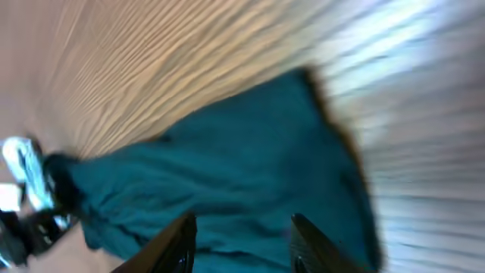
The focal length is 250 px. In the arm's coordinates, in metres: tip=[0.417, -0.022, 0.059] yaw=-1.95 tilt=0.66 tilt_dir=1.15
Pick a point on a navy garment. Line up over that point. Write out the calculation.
Navy garment: pixel (250, 164)
Going straight down, the gripper lands at: (310, 160)
Gap right in the image ≈ -0.043 m
Gap up in the image ≈ -0.017 m
Image right, in the arm's axes = (cos(yaw), sin(yaw)) = (cos(-1.95), sin(-1.95)) = (-0.370, -0.929)
Image up, in the arm's axes = (-sin(yaw), cos(yaw)) = (0.929, -0.370)
Move = gap right × image right + gap up × image up = -0.043 × (-0.370, -0.929) + (-0.017) × (0.929, -0.370) = (0.000, 0.046) m
Goal = tip + move = (0.417, -0.022) + (0.000, 0.046) = (0.417, 0.024) m
Length of the move = √(0.000² + 0.046²) = 0.046 m
Lined up already (within 0.02 m)? 0.046 ≥ 0.02, so no
